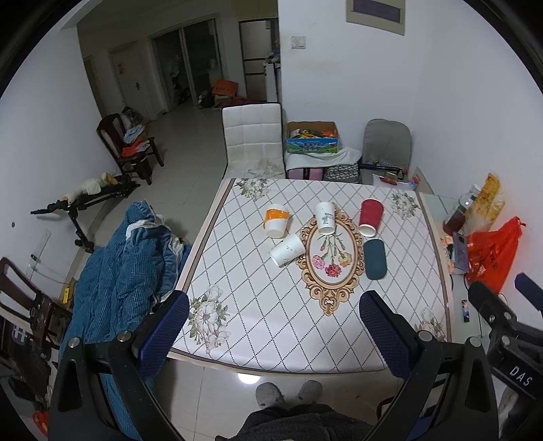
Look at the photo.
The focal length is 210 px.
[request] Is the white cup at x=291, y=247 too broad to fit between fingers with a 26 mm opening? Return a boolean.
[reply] True
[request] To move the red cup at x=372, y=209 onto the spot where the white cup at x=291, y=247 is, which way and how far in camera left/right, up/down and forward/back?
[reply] 287 mm to the left, 120 mm down, 59 mm back.
